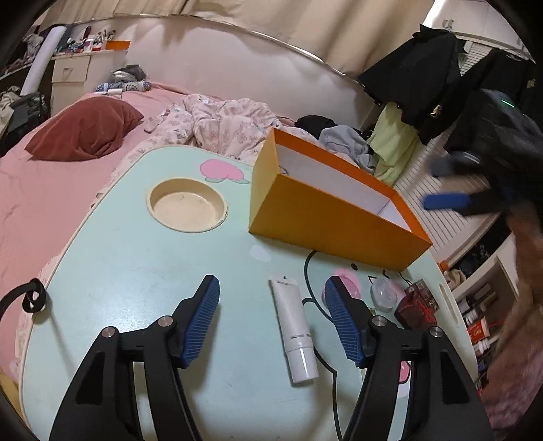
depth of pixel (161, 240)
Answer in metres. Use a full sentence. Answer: Along the camera's viewing axis, pixel (161, 240) is 0.148 m out.
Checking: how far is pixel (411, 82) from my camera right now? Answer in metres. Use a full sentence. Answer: Pixel (411, 82) sits 0.667 m from the camera.
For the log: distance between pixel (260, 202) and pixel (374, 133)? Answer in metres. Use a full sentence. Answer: A string stretched from pixel (260, 202) to pixel (374, 133) would measure 1.222 m.
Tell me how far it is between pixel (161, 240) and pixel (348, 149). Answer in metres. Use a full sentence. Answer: In the real scene, pixel (161, 240) and pixel (348, 149) are separated by 1.286 m, point to point.
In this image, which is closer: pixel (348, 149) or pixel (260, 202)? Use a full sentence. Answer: Of pixel (348, 149) and pixel (260, 202), the lower depth value goes to pixel (260, 202).
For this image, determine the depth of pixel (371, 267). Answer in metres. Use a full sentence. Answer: The estimated depth of pixel (371, 267) from the camera is 0.241 m.
